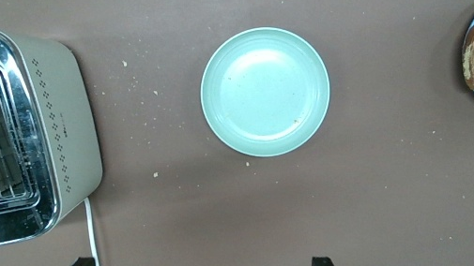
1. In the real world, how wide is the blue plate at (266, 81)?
198 mm
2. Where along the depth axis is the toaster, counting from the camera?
It's roughly 395 mm from the lens.
